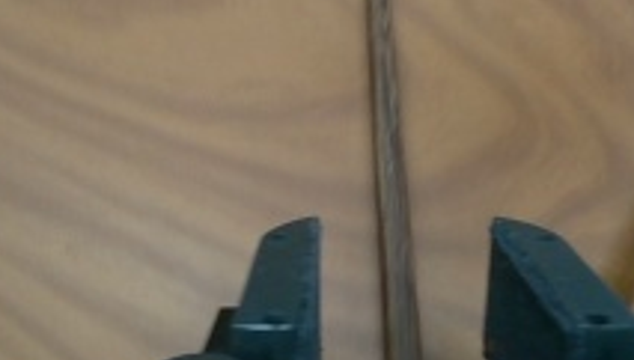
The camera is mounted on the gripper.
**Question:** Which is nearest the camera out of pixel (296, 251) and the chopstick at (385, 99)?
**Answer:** Pixel (296, 251).

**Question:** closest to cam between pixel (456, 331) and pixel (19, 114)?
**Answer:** Pixel (456, 331).

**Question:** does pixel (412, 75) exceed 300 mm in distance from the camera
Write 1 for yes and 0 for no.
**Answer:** 0

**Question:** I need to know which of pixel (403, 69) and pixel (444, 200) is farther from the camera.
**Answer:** Pixel (403, 69).

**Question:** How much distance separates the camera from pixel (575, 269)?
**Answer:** 81 mm.

